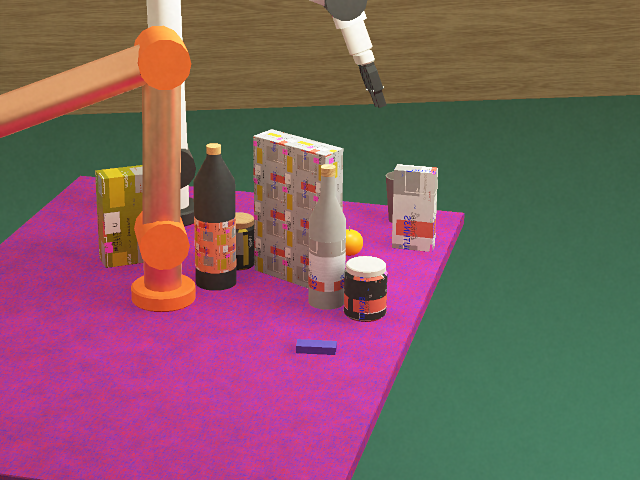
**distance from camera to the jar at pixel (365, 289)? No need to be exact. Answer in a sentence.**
The range from the camera to the jar at pixel (365, 289) is 3.1 m.

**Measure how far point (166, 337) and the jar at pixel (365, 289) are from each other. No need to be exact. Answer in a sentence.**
The 3D distance between point (166, 337) and the jar at pixel (365, 289) comes to 0.4 m.

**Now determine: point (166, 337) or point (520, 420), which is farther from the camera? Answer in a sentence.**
Given point (166, 337) and point (520, 420), the farther one from the lens is point (520, 420).

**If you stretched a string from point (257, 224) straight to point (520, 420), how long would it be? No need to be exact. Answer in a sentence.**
distance from point (257, 224) to point (520, 420) is roughly 1.3 m

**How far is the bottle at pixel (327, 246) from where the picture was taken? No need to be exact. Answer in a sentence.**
Judging by eye, the bottle at pixel (327, 246) is 3.1 m from the camera.

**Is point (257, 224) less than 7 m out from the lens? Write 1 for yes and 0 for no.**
1

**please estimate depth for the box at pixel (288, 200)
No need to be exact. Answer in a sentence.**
The estimated depth of the box at pixel (288, 200) from the camera is 3.2 m.

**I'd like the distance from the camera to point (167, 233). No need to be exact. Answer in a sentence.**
Judging by eye, point (167, 233) is 3.1 m from the camera.

